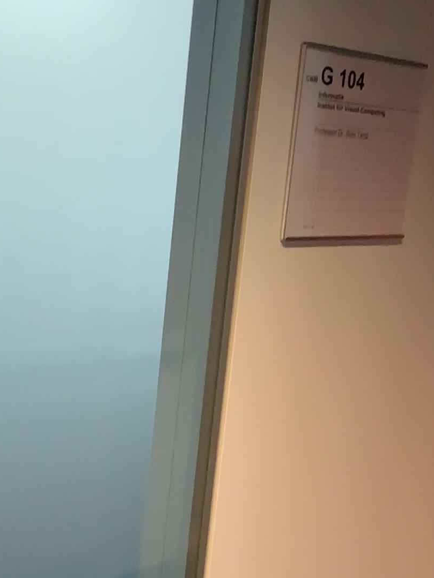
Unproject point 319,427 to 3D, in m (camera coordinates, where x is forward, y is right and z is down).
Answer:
(1.07, 0.13, 0.17)

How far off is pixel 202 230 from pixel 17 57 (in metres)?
0.26

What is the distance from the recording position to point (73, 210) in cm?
89

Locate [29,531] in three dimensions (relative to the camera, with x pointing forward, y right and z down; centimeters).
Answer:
(94, -20, 27)

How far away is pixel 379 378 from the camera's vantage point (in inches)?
44.4

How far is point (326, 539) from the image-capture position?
112 cm

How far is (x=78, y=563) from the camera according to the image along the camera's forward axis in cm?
100

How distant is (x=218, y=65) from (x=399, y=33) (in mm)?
253

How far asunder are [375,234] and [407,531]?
474 millimetres

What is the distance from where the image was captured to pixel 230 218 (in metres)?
0.90

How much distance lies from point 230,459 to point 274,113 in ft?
1.28

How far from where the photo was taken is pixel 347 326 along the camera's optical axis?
1.06 metres

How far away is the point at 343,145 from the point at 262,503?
17.1 inches

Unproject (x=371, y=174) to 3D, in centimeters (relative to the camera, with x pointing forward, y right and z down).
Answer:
(102, 19, -14)

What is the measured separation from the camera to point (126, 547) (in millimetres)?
1036

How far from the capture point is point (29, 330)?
89cm

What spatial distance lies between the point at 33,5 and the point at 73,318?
32 cm

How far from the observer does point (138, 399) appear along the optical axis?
1.01m
